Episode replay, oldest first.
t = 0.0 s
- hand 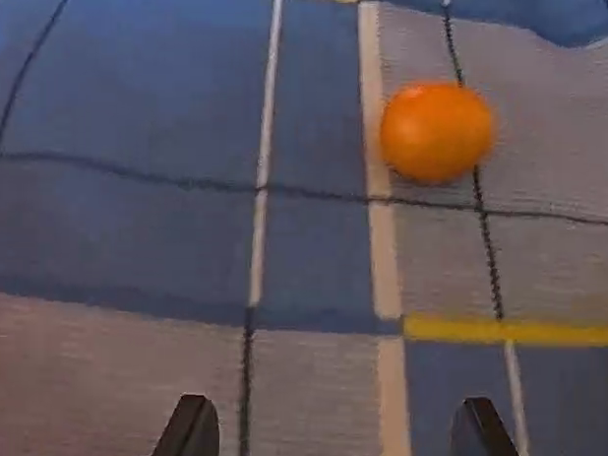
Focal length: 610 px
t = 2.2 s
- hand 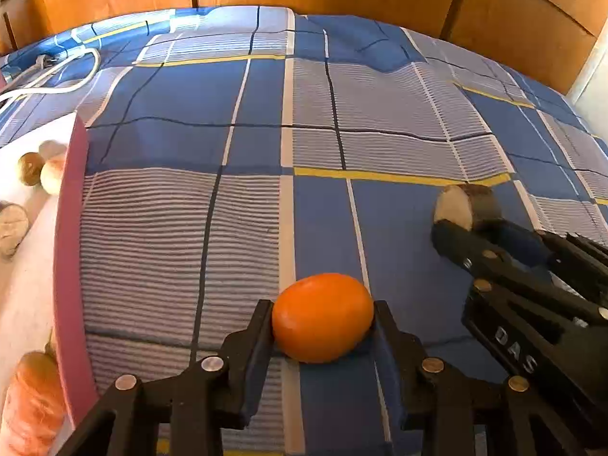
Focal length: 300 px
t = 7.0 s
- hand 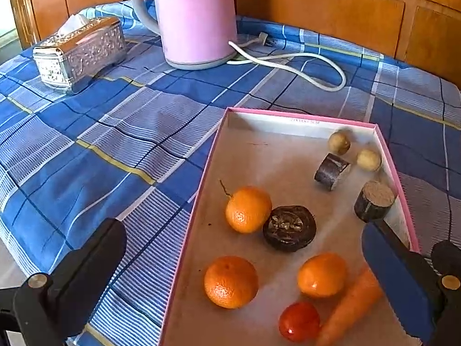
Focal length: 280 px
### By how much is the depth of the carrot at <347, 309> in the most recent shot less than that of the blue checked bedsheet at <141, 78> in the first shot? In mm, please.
54mm

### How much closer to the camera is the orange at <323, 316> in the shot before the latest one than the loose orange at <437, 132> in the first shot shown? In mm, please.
89mm

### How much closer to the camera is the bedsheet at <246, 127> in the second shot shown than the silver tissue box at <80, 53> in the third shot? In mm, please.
236mm

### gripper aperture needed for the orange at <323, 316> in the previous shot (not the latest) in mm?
39mm

